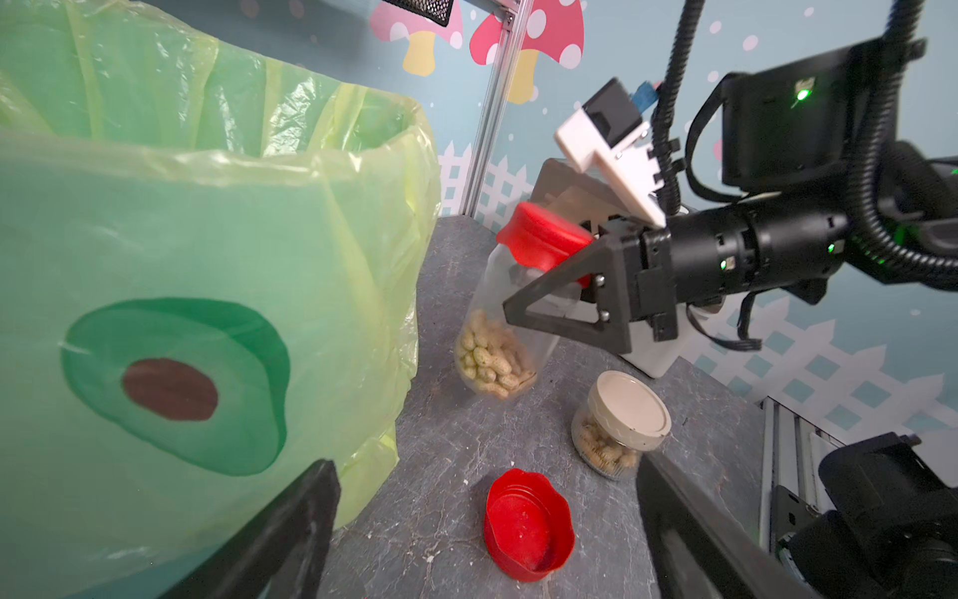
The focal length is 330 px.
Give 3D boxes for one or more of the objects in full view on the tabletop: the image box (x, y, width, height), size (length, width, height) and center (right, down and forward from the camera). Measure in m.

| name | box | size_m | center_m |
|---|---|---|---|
| red plastic lid | [484, 469, 91, 113] | [0.072, 0.069, 0.022] | [0.041, 0.177, 0.281] |

